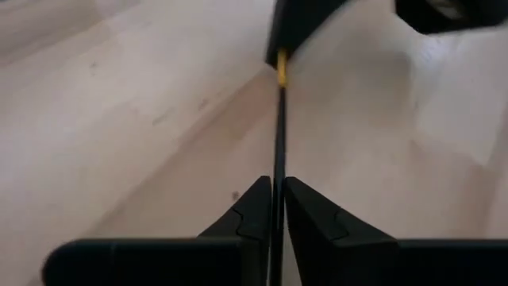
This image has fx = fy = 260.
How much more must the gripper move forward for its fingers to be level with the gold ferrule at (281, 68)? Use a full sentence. In the pointing direction, the distance still to close between the jaws and the gold ferrule at (281, 68) is 2.0 inches.
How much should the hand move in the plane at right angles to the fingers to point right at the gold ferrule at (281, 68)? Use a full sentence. Getting the TCP in line with the gold ferrule at (281, 68) takes 0.1 inches to the right and 1.8 inches up.
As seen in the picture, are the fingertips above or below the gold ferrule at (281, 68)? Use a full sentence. The fingertips appear below the gold ferrule at (281, 68) in the picture.
